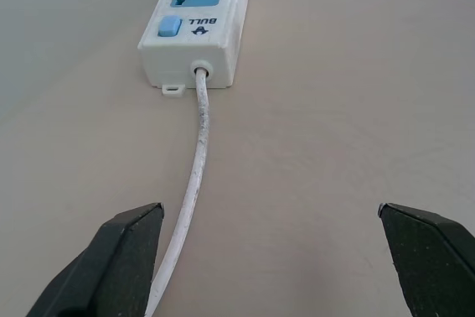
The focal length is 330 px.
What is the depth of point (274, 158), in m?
0.172
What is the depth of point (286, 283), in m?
0.132
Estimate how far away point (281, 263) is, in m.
0.138
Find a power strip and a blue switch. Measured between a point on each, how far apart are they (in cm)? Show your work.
Power strip: pixel (193, 32), depth ~ 18.6 cm
Blue switch: pixel (170, 23), depth ~ 18.8 cm
Gap across the image ~ 1.4 cm
Depth gap = 18.8 - 18.6 = 0.2 cm
Distance = sqrt(gap across the image**2 + depth gap**2) = sqrt(1.4**2 + 0.2**2) = 1.4 cm
